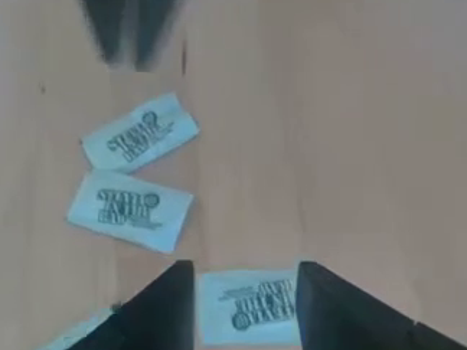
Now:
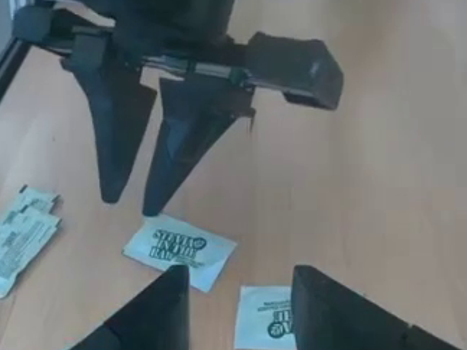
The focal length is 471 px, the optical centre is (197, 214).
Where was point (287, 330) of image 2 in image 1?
[253, 322]
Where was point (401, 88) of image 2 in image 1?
[347, 15]
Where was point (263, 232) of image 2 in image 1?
[214, 205]
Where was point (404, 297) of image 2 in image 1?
[368, 270]
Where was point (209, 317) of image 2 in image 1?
hidden
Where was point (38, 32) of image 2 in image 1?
moved
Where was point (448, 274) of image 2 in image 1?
[409, 241]
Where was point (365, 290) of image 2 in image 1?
[329, 266]
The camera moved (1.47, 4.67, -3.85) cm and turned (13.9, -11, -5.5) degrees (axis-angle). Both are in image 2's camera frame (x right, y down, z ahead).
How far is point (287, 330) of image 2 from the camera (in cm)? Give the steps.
Same point in image 1: (253, 322)
Lens distortion: small
With the camera's turn undone = (253, 322) rotated by (-13.9, 11, 5.5) degrees = (340, 471)
Shift in y = 471 - 330 = 141 px
Pixels from centre = 471 - 214 = 257 px
Depth = (focal length * move down - pixels from centre * move ahead) / shift = (471 * 4.67 - 257 * (-3.85)) / 141 = (2199.57 - (-989.45)) / 141 = 3189.02 / 141 = 22.6 cm
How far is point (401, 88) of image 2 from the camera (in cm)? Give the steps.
Same point in image 1: (347, 15)
Lens distortion: small
With the camera's turn undone = (347, 15) rotated by (-13.9, 11, 5.5) degrees = (454, 148)
Shift in y = 148 - 88 = 60 px
Pixels from centre = 148 - 214 = -66 px
Depth = (focal length * move down - pixels from centre * move ahead) / shift = (471 * 4.67 - (-66) * (-3.85)) / 60 = (2199.57 - 254.1) / 60 = 1945.47 / 60 = 32.4 cm
